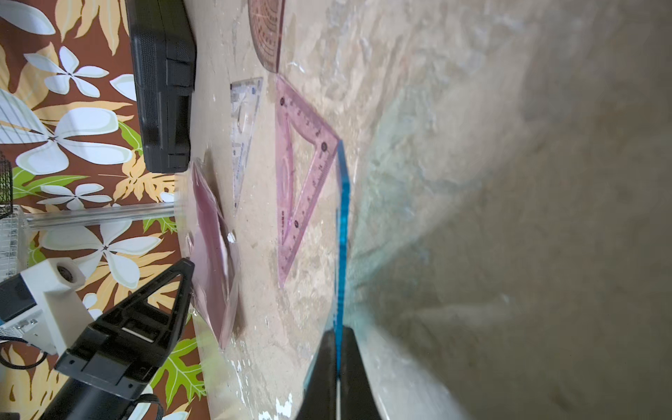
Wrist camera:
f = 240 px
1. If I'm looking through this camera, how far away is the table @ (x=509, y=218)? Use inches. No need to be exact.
2 in
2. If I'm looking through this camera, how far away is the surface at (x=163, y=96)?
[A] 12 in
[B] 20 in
[A]
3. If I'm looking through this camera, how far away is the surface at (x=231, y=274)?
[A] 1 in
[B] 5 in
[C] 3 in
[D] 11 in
[D]
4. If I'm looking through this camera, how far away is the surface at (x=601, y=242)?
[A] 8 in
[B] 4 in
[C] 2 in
[C]
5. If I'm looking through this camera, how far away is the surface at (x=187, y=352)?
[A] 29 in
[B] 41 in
[A]
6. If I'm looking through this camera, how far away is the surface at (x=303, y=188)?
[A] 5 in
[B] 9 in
[A]
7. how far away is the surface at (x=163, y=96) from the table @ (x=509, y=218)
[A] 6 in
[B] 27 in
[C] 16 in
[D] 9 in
[C]
